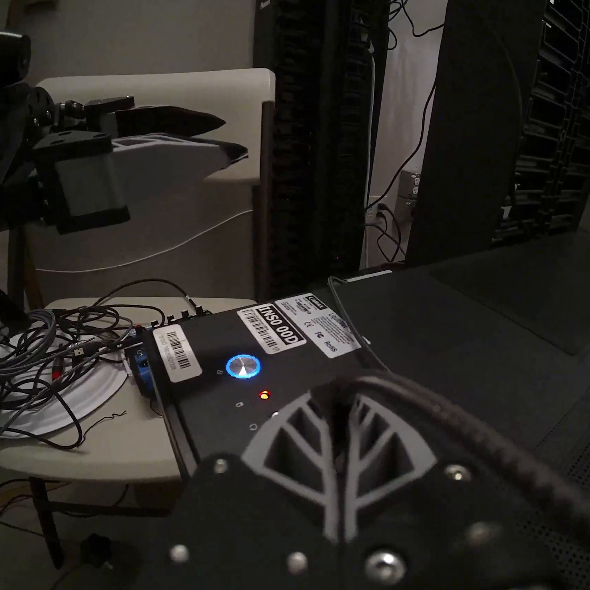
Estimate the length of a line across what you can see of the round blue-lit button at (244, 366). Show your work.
Real size ≈ 1.8 cm
Endpoints: (225, 366), (260, 366)
Size in pixels = 260 - 225 = 35 px
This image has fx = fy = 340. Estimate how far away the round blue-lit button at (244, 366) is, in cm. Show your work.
Distance = focal length × real size / size in pixels = 340 × 1.8 / 35 = 17.5 cm
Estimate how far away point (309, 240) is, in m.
1.037
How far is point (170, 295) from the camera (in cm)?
100.2
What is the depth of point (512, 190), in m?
0.385
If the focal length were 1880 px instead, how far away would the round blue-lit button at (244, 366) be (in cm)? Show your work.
Distance = focal length × real size / size in pixels = 1880 × 1.8 / 35 = 96.7 cm
